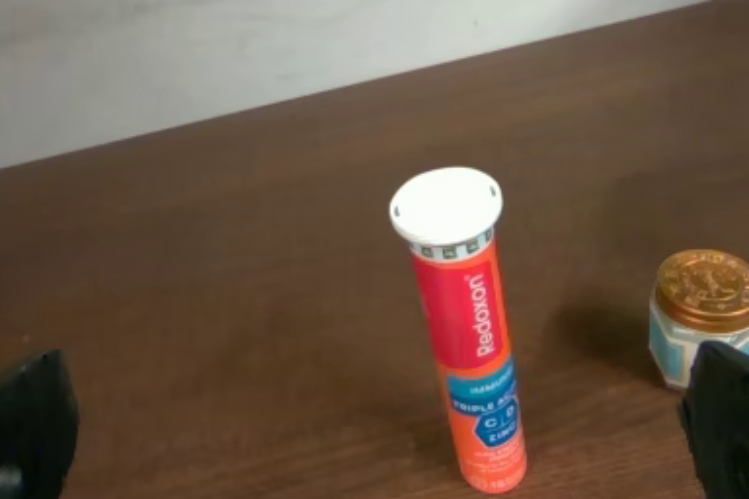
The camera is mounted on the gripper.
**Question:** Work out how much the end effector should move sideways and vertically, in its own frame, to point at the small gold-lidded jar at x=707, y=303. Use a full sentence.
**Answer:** To line the gripper up with the small gold-lidded jar at x=707, y=303 in its own frame, it should move 12.2 centimeters to the right and 8.4 centimeters down.

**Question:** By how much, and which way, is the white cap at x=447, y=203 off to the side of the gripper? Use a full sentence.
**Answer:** To be in line with the white cap at x=447, y=203, the fingertips should slide 1.8 centimeters to the right.

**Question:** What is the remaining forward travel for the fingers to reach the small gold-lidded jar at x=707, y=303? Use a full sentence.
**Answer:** Along where the gripper points, the separation between its tips and the small gold-lidded jar at x=707, y=303 is 12.1 centimeters.

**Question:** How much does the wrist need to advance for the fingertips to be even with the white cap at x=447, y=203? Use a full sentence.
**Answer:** Looking down the gripper's axis, the fingertips are behind the white cap at x=447, y=203 by 8.6 centimeters.

